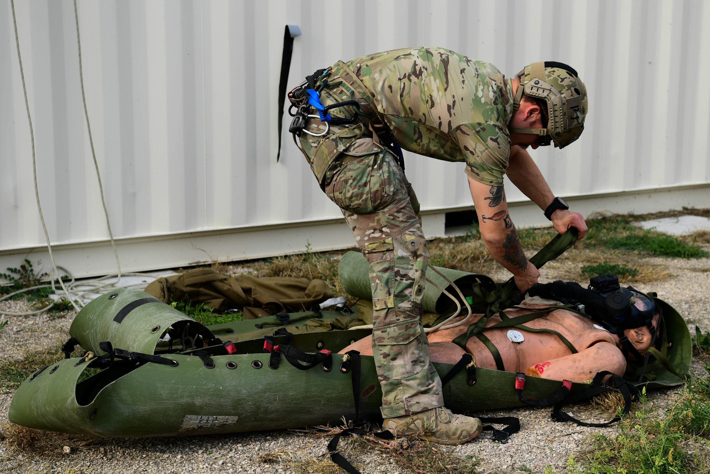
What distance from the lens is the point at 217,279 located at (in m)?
4.55

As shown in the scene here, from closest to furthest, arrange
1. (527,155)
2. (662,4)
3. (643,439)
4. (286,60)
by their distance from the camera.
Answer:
(643,439)
(527,155)
(286,60)
(662,4)

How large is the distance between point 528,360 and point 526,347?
0.06 meters

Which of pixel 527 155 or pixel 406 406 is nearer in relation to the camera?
pixel 406 406

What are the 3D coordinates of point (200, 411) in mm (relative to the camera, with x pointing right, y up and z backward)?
(-633, -717, -2559)

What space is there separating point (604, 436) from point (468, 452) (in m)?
0.56

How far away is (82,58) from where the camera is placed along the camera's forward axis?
16.2 ft

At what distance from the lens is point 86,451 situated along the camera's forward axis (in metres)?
2.62

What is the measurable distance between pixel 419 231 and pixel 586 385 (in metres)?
1.13

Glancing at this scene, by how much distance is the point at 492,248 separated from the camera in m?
2.76

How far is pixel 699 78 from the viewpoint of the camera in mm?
7555

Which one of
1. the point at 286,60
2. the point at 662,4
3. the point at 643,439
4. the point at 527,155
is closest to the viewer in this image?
the point at 643,439

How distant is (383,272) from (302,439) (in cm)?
82

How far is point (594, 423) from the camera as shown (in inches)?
113

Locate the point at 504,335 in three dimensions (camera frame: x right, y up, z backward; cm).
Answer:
(77, -51, -322)

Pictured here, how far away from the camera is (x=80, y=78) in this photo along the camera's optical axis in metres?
4.89

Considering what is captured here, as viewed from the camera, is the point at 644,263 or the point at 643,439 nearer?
the point at 643,439

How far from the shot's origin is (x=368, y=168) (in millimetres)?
2711

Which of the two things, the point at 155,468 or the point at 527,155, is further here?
the point at 527,155

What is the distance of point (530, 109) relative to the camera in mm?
2781

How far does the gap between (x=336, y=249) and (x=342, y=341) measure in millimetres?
2708

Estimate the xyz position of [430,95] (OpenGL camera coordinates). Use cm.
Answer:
(32, 60, -266)

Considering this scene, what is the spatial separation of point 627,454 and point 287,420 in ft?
4.53
